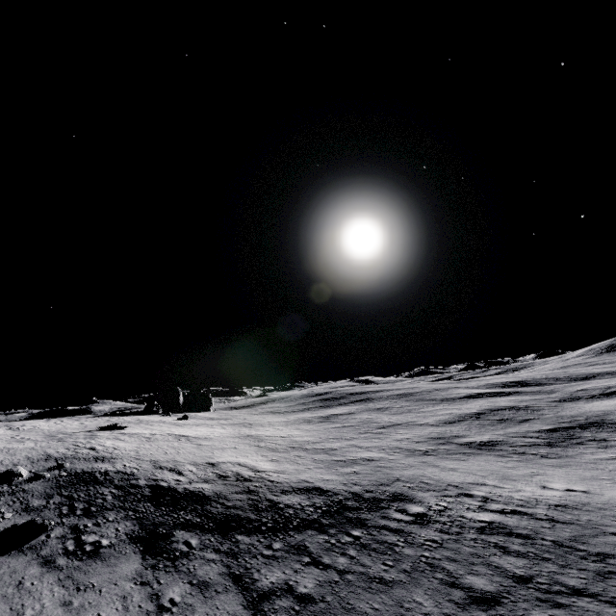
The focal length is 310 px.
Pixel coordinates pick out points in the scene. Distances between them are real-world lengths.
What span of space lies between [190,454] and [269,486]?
37.3ft

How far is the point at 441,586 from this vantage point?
11805mm

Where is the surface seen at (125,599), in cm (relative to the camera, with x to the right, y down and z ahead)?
(-737, 1176, 1244)

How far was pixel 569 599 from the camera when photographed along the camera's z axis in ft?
34.3

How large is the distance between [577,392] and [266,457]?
180 ft

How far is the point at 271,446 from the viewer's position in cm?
3584

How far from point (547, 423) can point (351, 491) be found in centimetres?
2750

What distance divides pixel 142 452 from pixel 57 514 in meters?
11.3

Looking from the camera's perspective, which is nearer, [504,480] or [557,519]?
[557,519]

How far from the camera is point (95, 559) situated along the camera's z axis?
48.2 feet

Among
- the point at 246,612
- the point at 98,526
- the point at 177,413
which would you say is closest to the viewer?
the point at 246,612

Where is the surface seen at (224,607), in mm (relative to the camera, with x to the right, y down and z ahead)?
(-3197, 11514, 11828)

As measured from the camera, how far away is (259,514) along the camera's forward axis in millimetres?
18797

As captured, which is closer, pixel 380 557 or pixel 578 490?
pixel 380 557

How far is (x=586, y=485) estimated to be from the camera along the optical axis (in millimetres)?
18500

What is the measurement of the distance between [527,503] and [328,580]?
479 inches

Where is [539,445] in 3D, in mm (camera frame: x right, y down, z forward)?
(21067, 12483, 28031)

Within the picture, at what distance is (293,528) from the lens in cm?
1703

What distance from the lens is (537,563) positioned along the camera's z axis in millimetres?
12359

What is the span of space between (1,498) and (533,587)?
28790 mm

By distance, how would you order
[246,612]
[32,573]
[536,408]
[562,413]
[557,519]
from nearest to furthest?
1. [246,612]
2. [32,573]
3. [557,519]
4. [562,413]
5. [536,408]

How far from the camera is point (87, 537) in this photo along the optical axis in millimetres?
16281

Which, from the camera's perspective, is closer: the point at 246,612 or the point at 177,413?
the point at 246,612
